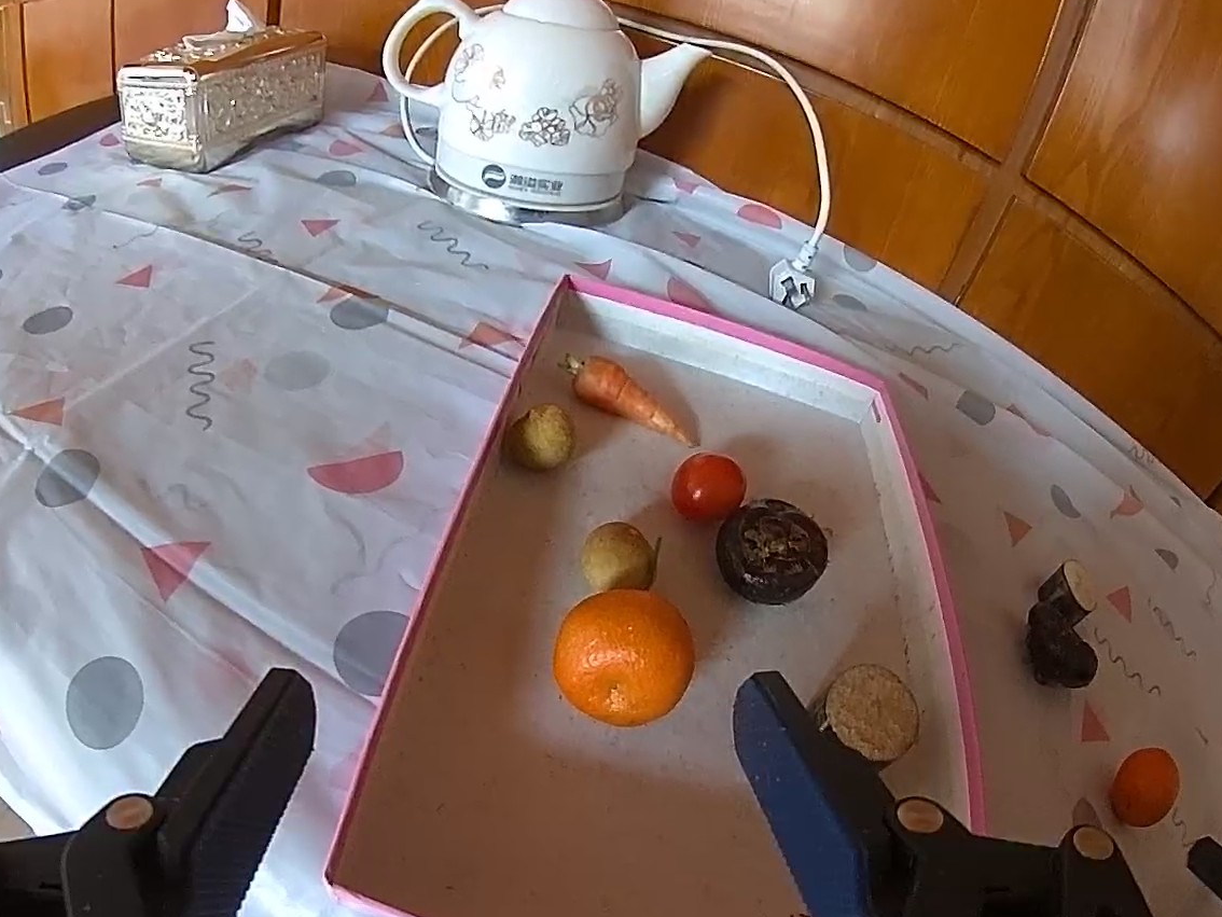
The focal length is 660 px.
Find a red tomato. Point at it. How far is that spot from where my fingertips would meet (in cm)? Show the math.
Where the fingertips would meet: pixel (521, 671), depth: about 13.1 cm
Red tomato: pixel (709, 486), depth: about 24.3 cm
Ahead = object depth - fingertip depth = 24.3 - 13.1 = 11.2 cm
Right of the fingertips: about 7.1 cm
Down from the fingertips: about -3.9 cm
Total distance = sqrt(ahead^2 + right^2 + down^2) = sqrt(11.2^2 + 7.1^2 + (-3.9)^2) = 13.8 cm
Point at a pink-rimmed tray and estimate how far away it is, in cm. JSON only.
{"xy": [816, 448], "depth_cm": 30.9}
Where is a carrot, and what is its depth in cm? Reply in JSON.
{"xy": [626, 397], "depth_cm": 28.6}
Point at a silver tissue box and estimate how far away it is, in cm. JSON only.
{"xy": [222, 97], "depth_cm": 41.9}
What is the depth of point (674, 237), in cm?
45.9
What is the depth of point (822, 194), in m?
0.374
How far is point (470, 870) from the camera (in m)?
0.157
